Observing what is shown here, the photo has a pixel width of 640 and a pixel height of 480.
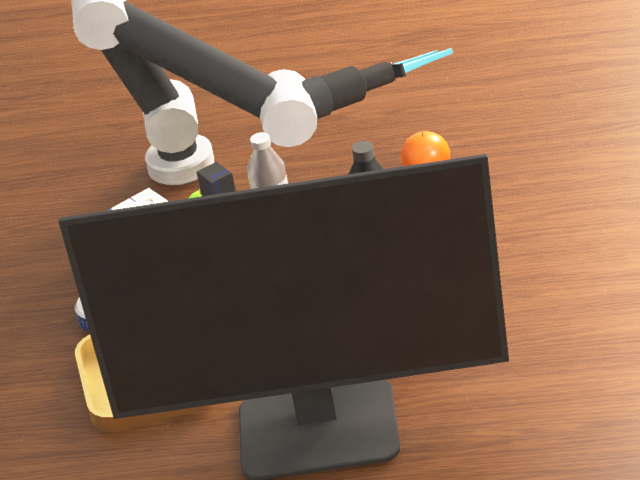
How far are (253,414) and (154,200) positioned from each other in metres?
0.511

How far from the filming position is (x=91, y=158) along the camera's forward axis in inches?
126.05

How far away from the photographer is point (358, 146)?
2.545m

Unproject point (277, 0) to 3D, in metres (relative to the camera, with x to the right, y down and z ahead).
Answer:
(-0.083, -0.468, 3.568)

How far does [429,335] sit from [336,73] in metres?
0.657

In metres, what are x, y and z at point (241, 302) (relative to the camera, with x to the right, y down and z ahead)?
(-0.103, 0.082, 2.404)

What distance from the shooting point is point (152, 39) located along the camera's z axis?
290.8 cm

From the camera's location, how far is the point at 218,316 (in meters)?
2.415

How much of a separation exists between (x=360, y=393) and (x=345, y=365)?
0.119m

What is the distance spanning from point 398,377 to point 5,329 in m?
0.690

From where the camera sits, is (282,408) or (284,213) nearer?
(284,213)

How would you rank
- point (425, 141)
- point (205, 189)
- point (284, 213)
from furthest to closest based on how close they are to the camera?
point (425, 141)
point (205, 189)
point (284, 213)

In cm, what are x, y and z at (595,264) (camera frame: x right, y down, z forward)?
(41.7, 3.7, 276.1)

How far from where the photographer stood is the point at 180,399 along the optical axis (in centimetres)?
249.6

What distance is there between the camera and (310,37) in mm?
3434

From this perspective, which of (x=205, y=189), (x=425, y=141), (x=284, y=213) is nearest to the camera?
(x=284, y=213)

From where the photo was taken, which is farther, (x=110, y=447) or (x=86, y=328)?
(x=86, y=328)

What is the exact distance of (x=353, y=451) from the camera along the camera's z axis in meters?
2.490

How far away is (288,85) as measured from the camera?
290.2 centimetres

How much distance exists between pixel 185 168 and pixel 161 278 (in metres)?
0.722

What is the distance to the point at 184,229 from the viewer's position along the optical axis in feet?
7.644

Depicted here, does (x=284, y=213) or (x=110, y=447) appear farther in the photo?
(x=110, y=447)

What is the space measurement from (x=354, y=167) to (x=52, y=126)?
92.9 centimetres
